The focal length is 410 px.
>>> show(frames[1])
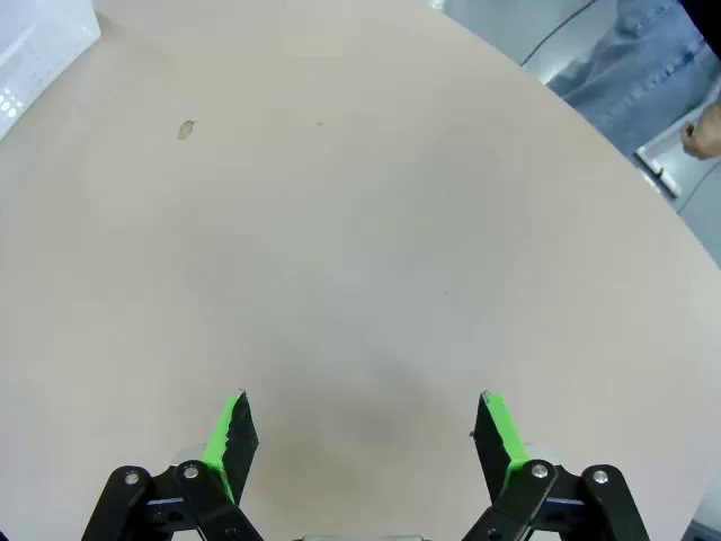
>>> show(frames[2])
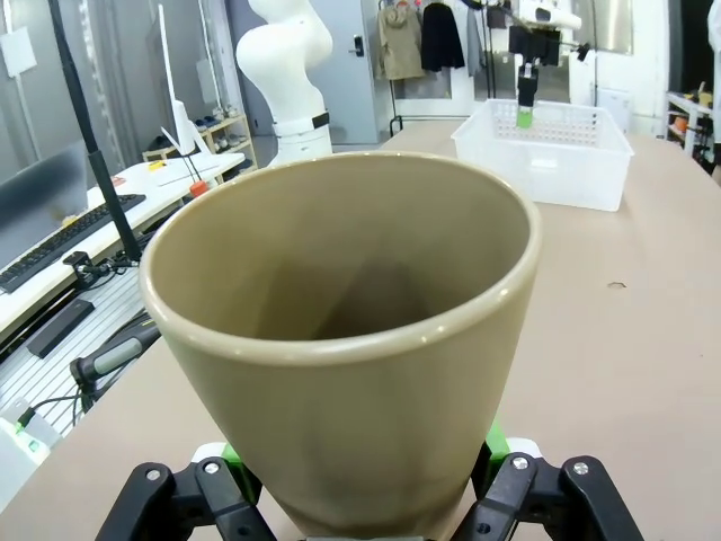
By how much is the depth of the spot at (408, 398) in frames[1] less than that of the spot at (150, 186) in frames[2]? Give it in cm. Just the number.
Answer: 76.4
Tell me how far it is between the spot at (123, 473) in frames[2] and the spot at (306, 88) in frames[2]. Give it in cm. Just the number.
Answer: 71.0
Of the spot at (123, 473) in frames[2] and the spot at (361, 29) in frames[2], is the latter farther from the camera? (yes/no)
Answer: Yes
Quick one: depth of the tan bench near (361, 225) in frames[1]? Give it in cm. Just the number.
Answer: 26.7
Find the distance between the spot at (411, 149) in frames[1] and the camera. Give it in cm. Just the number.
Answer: 28.3
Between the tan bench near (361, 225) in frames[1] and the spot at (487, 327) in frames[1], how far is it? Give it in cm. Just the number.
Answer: 10.9
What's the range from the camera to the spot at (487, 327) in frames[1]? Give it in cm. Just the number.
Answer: 26.8
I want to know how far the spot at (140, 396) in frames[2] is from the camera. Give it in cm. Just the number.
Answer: 26.4
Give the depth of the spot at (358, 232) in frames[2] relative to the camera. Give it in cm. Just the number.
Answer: 12.1
